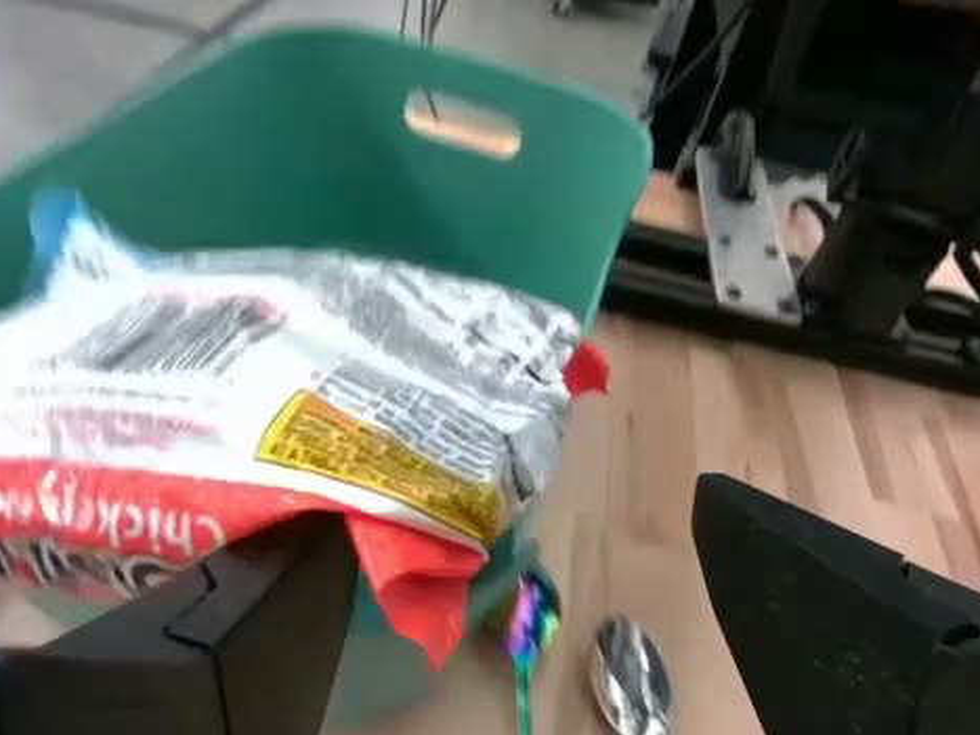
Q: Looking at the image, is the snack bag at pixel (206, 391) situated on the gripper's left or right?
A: Left.
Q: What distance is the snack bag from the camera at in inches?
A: Approx. 3.8 in.
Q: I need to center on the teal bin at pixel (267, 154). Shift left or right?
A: Left.
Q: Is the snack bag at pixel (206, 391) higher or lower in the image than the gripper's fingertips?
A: Higher.
